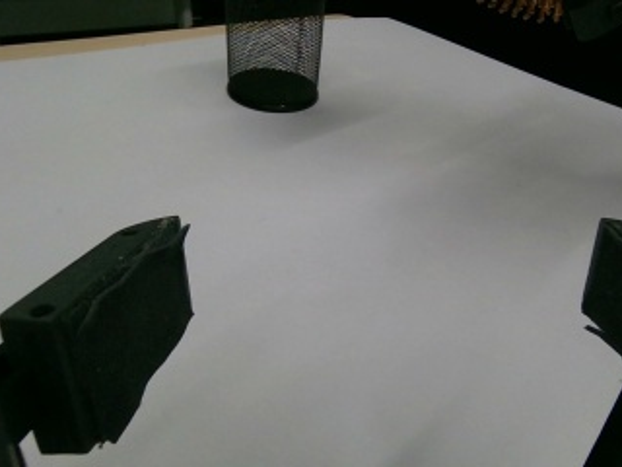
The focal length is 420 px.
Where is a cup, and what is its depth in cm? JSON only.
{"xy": [275, 26], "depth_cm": 32.1}
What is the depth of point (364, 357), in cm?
19.5
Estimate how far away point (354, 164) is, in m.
0.32
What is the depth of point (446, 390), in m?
0.19
